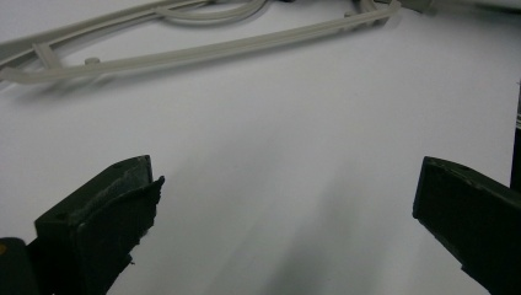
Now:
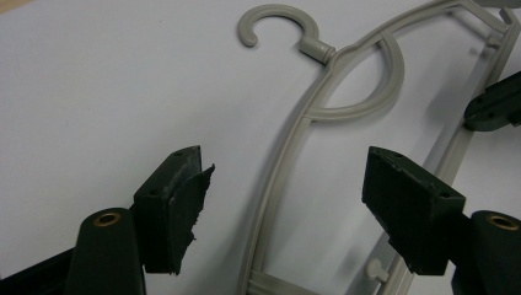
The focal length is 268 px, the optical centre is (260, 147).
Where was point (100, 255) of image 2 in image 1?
on the gripper
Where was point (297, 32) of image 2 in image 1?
out of view
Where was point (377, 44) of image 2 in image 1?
out of view
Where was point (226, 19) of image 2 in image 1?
out of view
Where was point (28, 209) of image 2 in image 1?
out of view
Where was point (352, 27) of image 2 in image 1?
out of view
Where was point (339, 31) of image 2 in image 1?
out of view
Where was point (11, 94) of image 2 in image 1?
out of view
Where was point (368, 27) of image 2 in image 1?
out of view
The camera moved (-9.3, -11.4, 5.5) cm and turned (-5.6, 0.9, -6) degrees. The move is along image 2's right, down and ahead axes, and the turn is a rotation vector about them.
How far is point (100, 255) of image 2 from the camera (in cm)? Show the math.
In image 1: it moves with the camera, so can't triangulate
Depth by eye ≈ 5.5 cm
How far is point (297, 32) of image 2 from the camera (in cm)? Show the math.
In image 1: out of view, so can't triangulate
Depth by eye ≈ 23.4 cm
